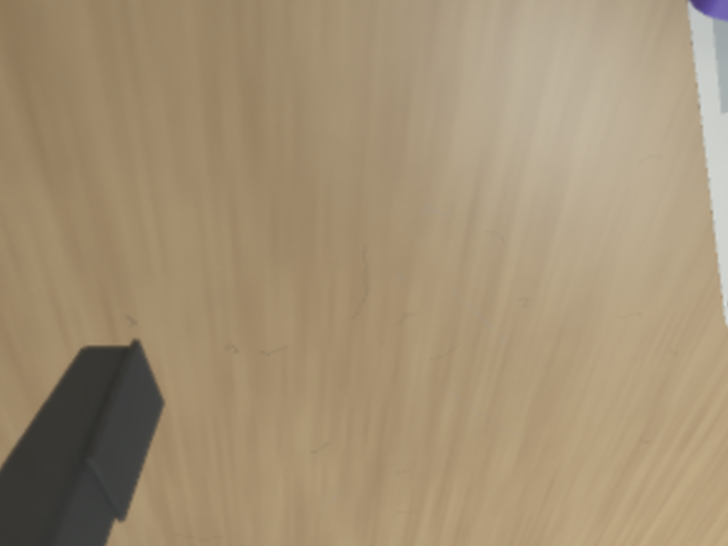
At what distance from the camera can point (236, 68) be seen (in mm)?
197

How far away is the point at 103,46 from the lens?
190 mm

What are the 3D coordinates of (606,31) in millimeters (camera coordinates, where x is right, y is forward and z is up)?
(56, 202, 56)

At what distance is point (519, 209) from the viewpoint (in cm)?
24.0

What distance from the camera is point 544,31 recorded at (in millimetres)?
200

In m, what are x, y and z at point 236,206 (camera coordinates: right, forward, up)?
(-0.030, 0.225, 0.016)

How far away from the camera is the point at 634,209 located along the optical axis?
0.25 meters

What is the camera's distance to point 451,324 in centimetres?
27.2

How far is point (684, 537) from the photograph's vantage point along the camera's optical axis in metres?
0.43

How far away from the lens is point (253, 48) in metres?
0.19

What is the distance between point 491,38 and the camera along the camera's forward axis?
0.20 meters

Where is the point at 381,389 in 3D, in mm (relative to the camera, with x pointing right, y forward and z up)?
(6, 291, -37)
